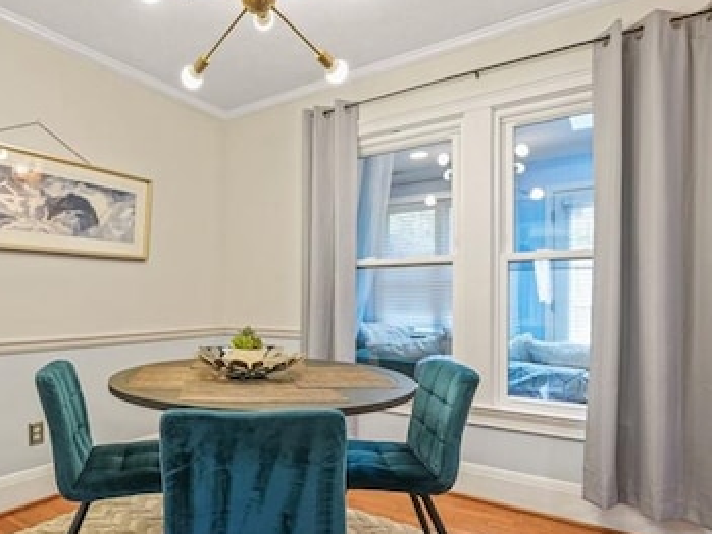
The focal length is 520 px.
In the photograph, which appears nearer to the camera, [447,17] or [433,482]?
[433,482]

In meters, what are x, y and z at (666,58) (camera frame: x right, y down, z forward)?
(1.23, -0.85, 2.58)

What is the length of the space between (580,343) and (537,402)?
1.19ft

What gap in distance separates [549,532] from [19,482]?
100 inches

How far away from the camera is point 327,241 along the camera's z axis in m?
3.30

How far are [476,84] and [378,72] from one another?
0.59m

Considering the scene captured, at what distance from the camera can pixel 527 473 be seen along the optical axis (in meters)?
2.80

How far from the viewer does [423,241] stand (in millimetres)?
3267

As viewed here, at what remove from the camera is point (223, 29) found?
271cm

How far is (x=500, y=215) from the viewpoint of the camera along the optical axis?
3.04 meters

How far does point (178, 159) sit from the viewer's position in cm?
340

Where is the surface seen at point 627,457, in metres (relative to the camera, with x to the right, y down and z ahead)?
(1.15, 0.86, 2.56)

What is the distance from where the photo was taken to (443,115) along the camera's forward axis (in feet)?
10.4

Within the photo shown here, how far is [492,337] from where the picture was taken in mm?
2982

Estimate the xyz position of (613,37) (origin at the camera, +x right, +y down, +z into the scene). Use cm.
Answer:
(106, -98, 266)

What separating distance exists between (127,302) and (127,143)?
38.1 inches

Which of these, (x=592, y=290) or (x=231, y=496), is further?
(x=592, y=290)

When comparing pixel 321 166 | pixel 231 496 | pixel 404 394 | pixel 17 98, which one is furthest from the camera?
pixel 321 166

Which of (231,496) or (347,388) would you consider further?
(347,388)

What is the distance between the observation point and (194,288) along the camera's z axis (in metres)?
3.49

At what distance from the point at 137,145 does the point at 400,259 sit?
1.77 meters

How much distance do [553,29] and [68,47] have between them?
2.47 meters

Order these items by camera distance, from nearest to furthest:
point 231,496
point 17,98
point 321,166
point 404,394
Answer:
point 231,496 → point 404,394 → point 17,98 → point 321,166
